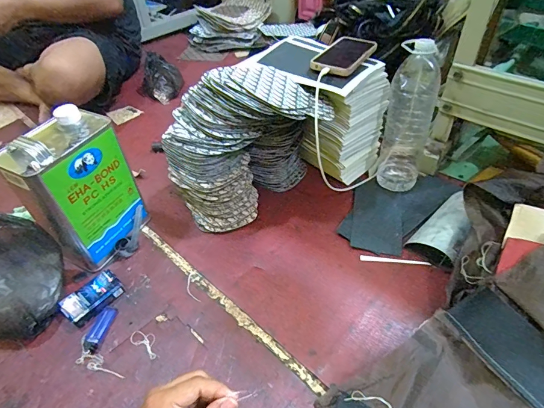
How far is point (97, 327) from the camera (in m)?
0.58
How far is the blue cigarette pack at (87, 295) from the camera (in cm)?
62.2
